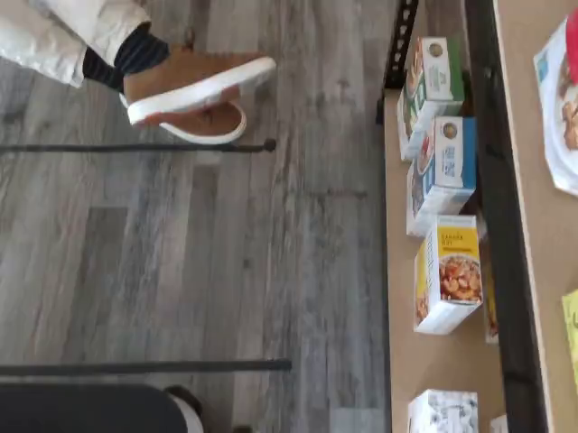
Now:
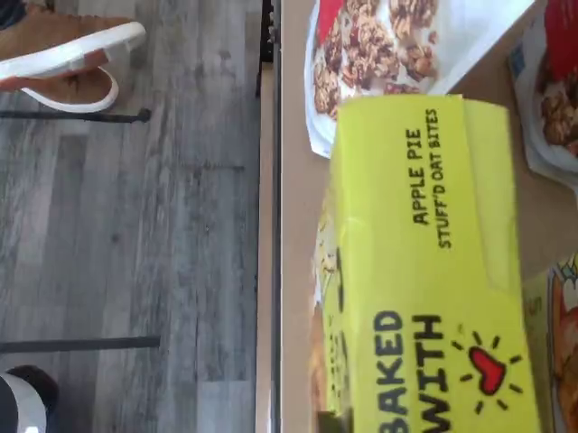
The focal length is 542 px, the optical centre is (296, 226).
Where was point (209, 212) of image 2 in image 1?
[334, 238]
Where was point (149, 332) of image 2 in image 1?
[281, 356]
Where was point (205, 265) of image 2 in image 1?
[332, 291]
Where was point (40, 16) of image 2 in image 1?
[181, 55]
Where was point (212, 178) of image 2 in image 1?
[336, 204]
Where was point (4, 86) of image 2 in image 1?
[148, 121]
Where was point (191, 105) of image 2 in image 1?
[314, 133]
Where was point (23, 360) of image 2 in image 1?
[168, 379]
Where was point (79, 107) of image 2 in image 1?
[211, 139]
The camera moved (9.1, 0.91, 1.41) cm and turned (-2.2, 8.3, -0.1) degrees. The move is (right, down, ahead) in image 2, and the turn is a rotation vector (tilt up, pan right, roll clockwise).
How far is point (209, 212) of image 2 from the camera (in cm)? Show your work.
Match in image 1: (334, 238)
Lens distortion: small
Without the rotation = (334, 238) rotated by (2.2, -8.3, 0.1) degrees = (255, 217)
Disparity in x = 255 - 209 = 46 px
Pixels from centre = 255 - 296 = -41 px
Depth = (focal length · move right - pixels from centre · move ahead) / disparity = (542 · 9.1 - (-41) · 1.41) / 46 = (4932.2 - (-57.81)) / 46 = 4990.01 / 46 = 108.5 cm
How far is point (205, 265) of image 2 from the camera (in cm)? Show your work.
Match in image 1: (332, 291)
Lens distortion: small
Without the rotation = (332, 291) rotated by (2.2, -8.3, 0.1) degrees = (253, 270)
Disparity in x = 253 - 205 = 48 px
Pixels from centre = 253 - 296 = -43 px
Depth = (focal length · move right - pixels from centre · move ahead) / disparity = (542 · 9.1 - (-43) · 1.41) / 48 = (4932.2 - (-60.63)) / 48 = 4992.83 / 48 = 104.0 cm
